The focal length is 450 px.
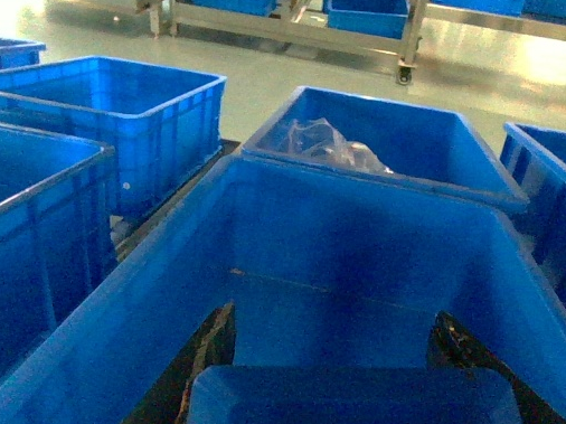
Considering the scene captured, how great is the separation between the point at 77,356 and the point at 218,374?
0.212m

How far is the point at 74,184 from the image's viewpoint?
45.0 cm

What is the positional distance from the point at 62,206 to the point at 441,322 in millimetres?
422

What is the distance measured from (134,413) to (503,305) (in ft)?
1.324

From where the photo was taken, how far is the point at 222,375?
62 millimetres

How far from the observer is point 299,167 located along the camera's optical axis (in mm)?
527

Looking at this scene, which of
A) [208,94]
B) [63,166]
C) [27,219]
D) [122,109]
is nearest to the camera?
[27,219]

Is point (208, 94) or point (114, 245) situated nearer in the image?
point (114, 245)

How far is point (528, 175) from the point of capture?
765 mm

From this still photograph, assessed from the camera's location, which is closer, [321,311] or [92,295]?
[92,295]

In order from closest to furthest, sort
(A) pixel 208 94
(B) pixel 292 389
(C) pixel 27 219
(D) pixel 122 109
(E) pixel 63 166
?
(B) pixel 292 389, (C) pixel 27 219, (E) pixel 63 166, (A) pixel 208 94, (D) pixel 122 109

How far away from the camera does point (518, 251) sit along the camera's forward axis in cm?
40.5

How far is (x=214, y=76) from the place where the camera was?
989 millimetres

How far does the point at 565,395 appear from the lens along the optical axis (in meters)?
0.282

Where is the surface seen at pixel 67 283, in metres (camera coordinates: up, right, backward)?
(-0.075, -0.224, -0.472)

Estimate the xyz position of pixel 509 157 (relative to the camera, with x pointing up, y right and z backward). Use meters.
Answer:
(0.105, 0.432, -0.854)

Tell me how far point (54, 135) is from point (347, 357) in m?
0.411

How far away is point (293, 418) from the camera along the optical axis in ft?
0.188

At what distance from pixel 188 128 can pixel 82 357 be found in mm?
626

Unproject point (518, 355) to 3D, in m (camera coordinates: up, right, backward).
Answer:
(-0.116, 0.190, -0.356)

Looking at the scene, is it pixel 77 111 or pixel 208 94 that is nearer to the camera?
pixel 77 111

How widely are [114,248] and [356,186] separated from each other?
30.4 cm

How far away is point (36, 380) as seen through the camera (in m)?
0.211
